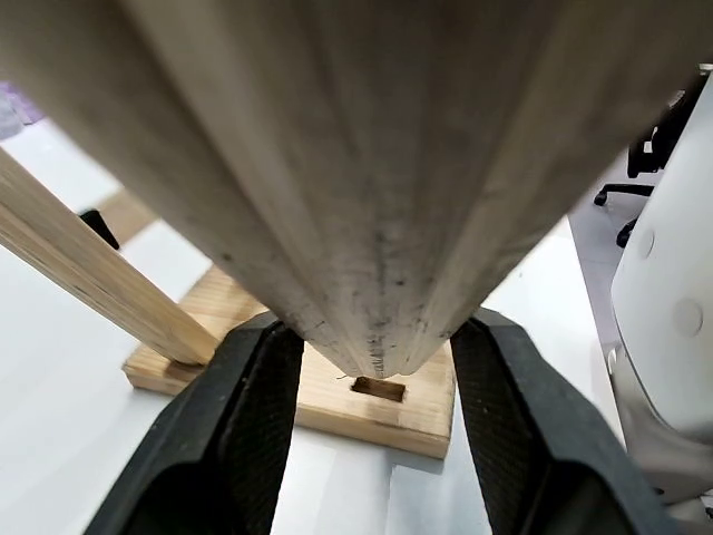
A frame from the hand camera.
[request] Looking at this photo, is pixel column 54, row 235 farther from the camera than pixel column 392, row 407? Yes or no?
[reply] no
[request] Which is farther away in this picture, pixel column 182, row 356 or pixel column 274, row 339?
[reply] pixel column 182, row 356
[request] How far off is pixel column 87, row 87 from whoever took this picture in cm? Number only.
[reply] 3.0
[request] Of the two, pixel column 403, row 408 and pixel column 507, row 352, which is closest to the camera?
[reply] pixel column 507, row 352
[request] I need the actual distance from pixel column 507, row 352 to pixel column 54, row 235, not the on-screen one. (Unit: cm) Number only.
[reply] 18.1
